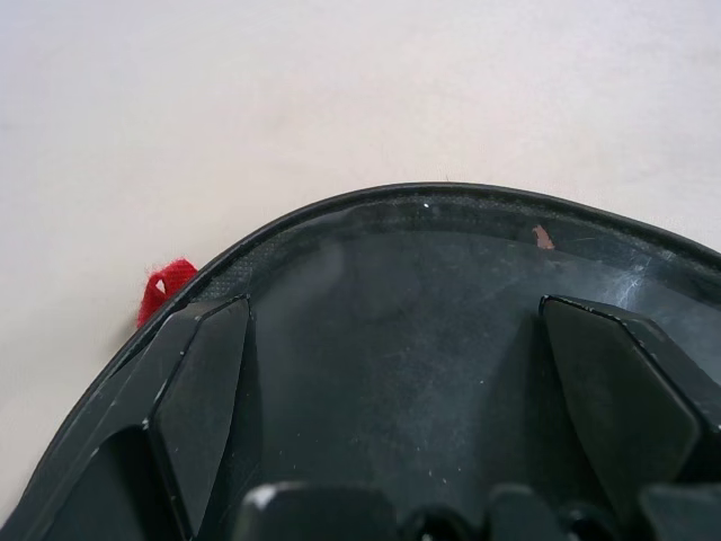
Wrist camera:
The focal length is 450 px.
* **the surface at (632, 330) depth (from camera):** 3 inches
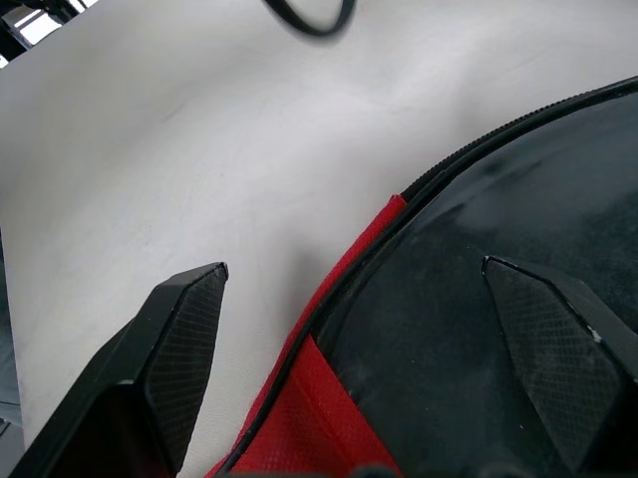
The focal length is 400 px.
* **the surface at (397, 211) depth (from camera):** 5 inches
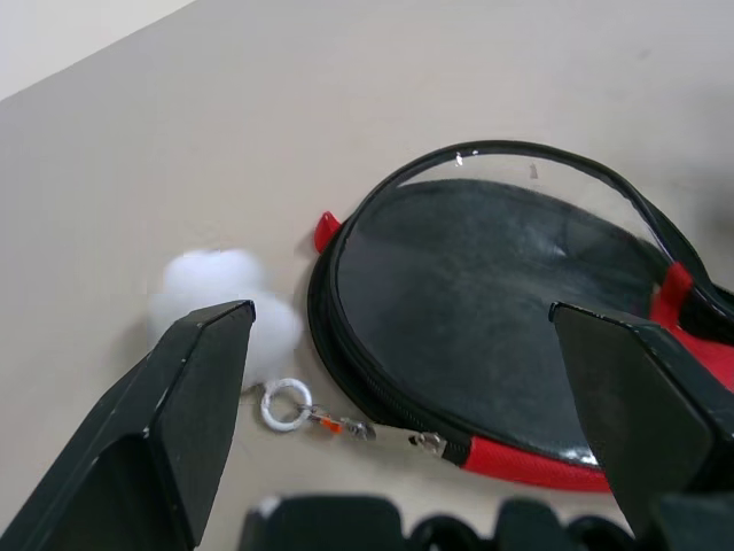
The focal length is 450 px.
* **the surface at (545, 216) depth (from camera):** 9 inches
